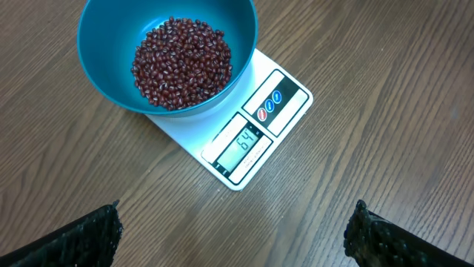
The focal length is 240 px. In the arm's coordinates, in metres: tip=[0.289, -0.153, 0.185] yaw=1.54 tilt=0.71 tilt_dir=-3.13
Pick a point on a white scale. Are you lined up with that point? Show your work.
White scale: pixel (231, 136)
Spot straight below the gripper: (241, 203)
Offset right in the picture ~ -0.012 m
Offset up in the picture ~ 0.076 m
Picture right, in the arm's axes = (cos(yaw), sin(yaw)) = (cos(1.54), sin(1.54)) = (0.031, 1.000)
Picture up, in the arm's axes = (-sin(yaw), cos(yaw)) = (-1.000, 0.031)
Move = offset right * picture right + offset up * picture up = -0.012 * (0.031, 1.000) + 0.076 * (-1.000, 0.031) = (-0.076, -0.010) m
Goal = tip + move = (0.289, -0.153) + (-0.076, -0.010) = (0.213, -0.163) m
Distance to move = sqrt((-0.076)**2 + (-0.010)**2) = 0.077 m
Lined up (within 0.02 m)? 0.077 >= 0.02, so no
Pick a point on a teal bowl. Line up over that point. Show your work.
Teal bowl: pixel (117, 21)
Spot straight below the gripper: (241, 203)
Offset right in the picture ~ -0.136 m
Offset up in the picture ~ 0.190 m
Picture right, in the arm's axes = (cos(yaw), sin(yaw)) = (cos(1.54), sin(1.54)) = (0.031, 1.000)
Picture up, in the arm's axes = (-sin(yaw), cos(yaw)) = (-1.000, 0.031)
Move = offset right * picture right + offset up * picture up = -0.136 * (0.031, 1.000) + 0.190 * (-1.000, 0.031) = (-0.194, -0.130) m
Goal = tip + move = (0.289, -0.153) + (-0.194, -0.130) = (0.095, -0.283) m
Distance to move = sqrt((-0.194)**2 + (-0.130)**2) = 0.234 m
Lined up to begin with (within 0.02 m)? 0.234 >= 0.02, so no
